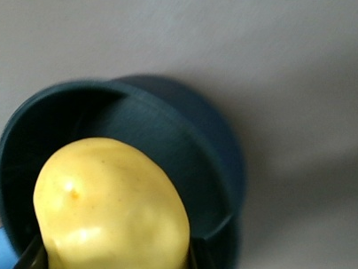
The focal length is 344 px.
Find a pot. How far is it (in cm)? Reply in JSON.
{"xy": [151, 141], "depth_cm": 27.9}
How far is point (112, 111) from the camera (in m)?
0.287
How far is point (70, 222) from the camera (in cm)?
12.9
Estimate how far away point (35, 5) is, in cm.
30.2
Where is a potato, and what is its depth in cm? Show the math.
Position in the image: (111, 244)
Endpoints: (47, 253), (188, 225)
Span in pixels = √((188 − 47)² + (253 − 225)²) = 144 px
True span ≈ 5.8 cm
Distance = focal length × true span ÷ span in pixels = 344 × 5.8 ÷ 144 = 13.9 cm
